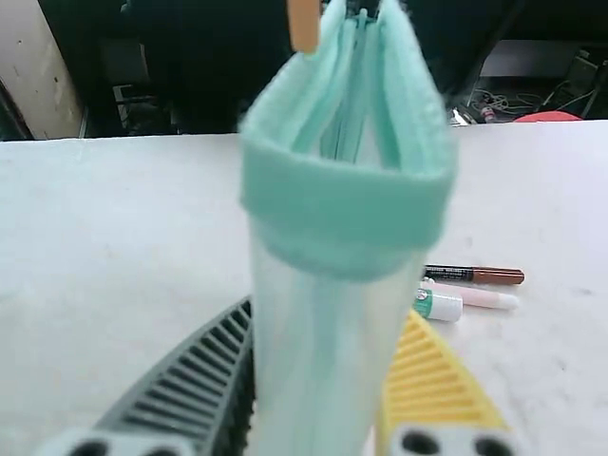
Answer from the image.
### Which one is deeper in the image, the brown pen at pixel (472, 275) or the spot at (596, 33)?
Ranking the spot at (596, 33) and the brown pen at pixel (472, 275) by depth, the farther comes out as the spot at (596, 33).

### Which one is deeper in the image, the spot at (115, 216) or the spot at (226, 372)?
Ranking the spot at (226, 372) and the spot at (115, 216) by depth, the farther comes out as the spot at (115, 216).

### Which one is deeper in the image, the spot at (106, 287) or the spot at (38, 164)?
Ranking the spot at (38, 164) and the spot at (106, 287) by depth, the farther comes out as the spot at (38, 164).

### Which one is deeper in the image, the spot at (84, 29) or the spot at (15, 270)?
Ranking the spot at (15, 270) and the spot at (84, 29) by depth, the farther comes out as the spot at (84, 29).

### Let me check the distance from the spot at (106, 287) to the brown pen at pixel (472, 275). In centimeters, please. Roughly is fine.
Between the spot at (106, 287) and the brown pen at pixel (472, 275), the distance is 27 cm.

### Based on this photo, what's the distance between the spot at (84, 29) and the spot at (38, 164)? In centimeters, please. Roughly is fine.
Measured in 3D, the distance from the spot at (84, 29) to the spot at (38, 164) is 111 cm.

